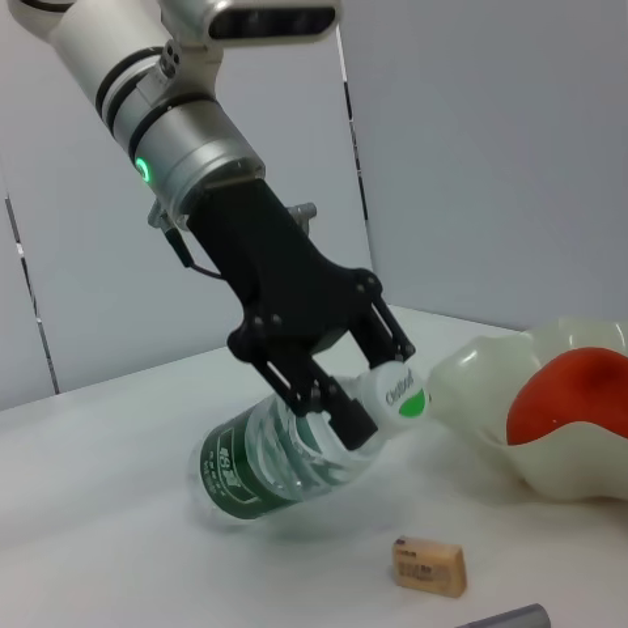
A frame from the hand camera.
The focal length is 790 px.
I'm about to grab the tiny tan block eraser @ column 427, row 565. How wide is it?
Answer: 24 mm
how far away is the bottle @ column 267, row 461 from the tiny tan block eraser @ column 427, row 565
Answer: 95 mm
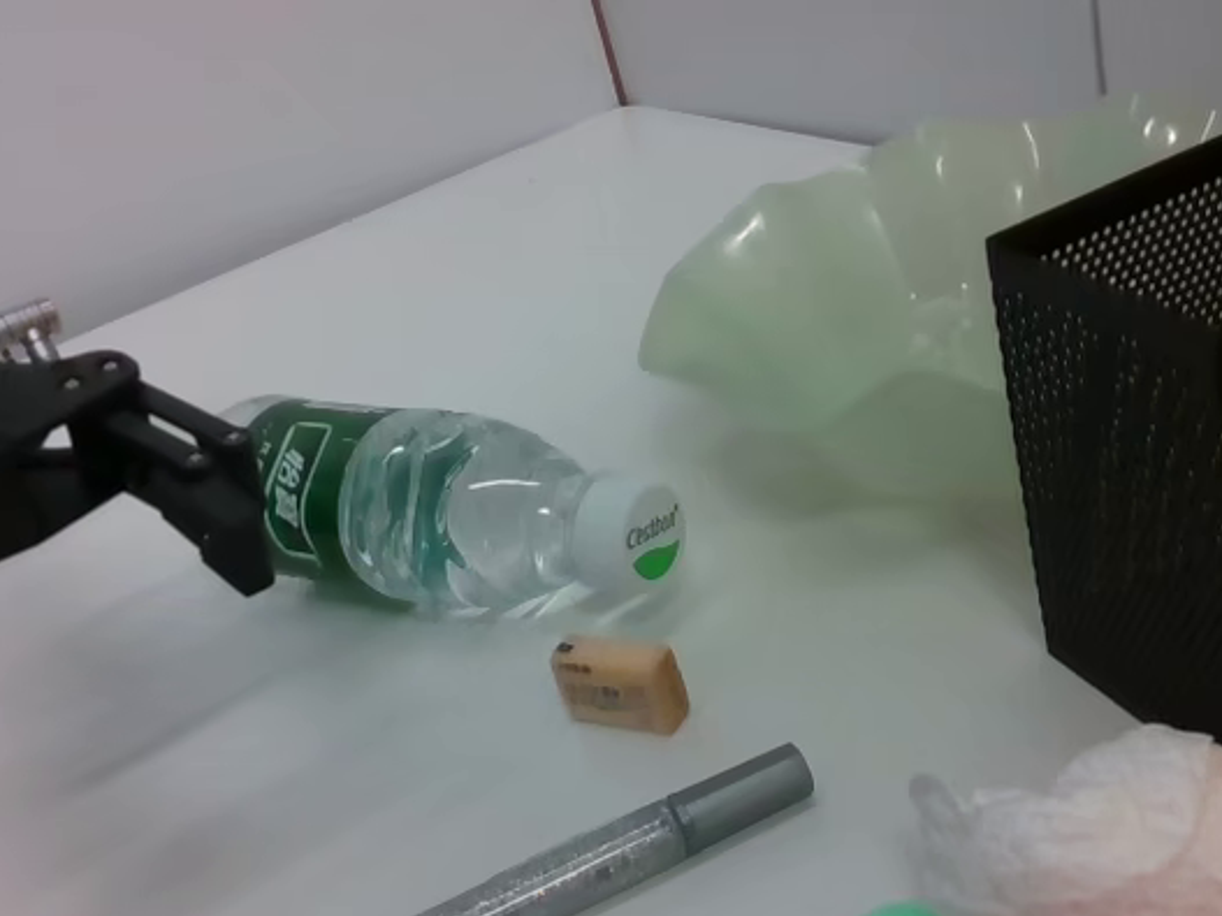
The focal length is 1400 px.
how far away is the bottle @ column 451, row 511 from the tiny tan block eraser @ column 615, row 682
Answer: 82 mm
